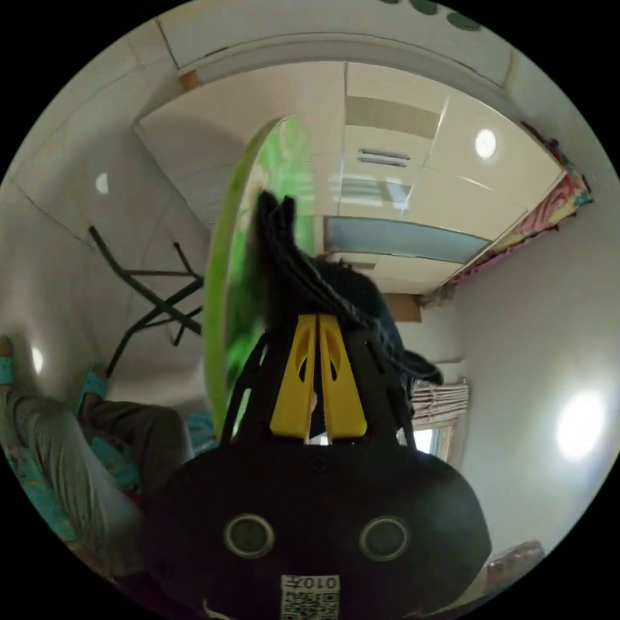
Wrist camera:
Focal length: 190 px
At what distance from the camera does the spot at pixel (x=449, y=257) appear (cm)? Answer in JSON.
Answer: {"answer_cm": 149.9}
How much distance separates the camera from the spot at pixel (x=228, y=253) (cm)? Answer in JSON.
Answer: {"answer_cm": 12.2}
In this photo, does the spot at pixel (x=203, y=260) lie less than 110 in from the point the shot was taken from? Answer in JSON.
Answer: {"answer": true}
